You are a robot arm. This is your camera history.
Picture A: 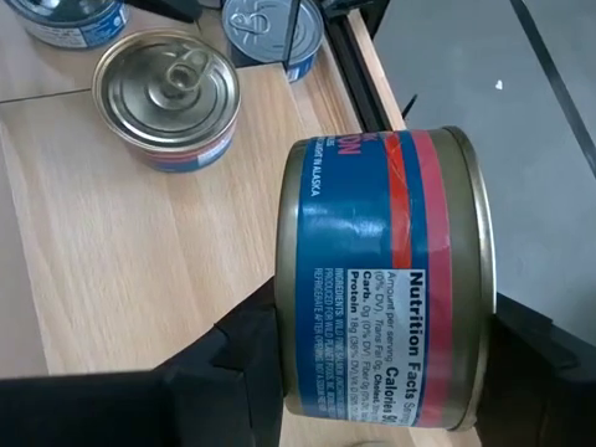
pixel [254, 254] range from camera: 0.29 m.
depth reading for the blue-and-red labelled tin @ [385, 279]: 0.08 m.
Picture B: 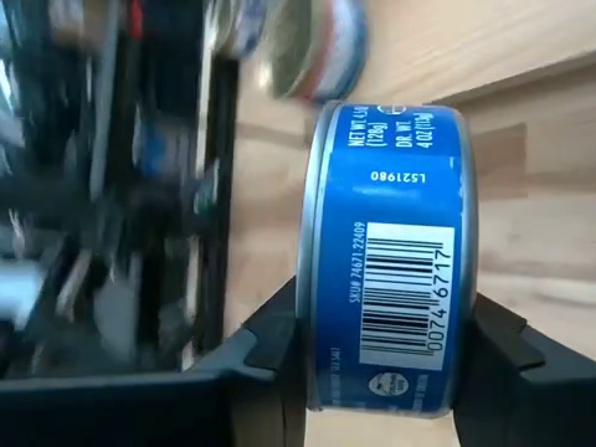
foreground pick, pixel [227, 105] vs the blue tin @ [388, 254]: The blue tin @ [388, 254].
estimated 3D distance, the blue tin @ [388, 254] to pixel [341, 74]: 0.25 m.
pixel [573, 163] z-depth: 0.19 m.
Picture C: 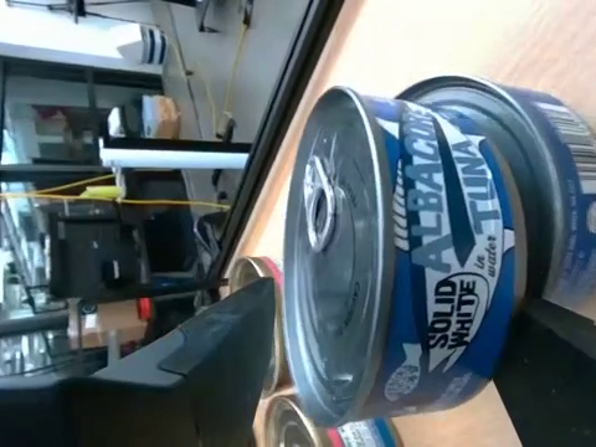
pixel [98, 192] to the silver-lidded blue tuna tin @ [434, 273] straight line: 2.89 m.
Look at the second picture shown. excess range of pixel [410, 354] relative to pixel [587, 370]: 0.02 m.
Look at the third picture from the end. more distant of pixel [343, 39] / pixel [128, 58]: Pixel [343, 39].
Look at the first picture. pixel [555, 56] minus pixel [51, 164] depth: 1.38 m.
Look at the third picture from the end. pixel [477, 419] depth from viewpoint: 0.08 m.
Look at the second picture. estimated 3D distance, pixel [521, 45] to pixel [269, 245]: 0.37 m.
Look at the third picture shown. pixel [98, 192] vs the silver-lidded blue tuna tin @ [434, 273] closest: The silver-lidded blue tuna tin @ [434, 273].
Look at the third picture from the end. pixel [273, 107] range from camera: 0.32 m.
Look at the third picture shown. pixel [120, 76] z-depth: 4.41 m.
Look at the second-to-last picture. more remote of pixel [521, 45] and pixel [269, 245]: Pixel [269, 245].
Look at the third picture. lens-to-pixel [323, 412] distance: 0.10 m.
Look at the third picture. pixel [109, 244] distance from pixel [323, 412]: 2.26 m.
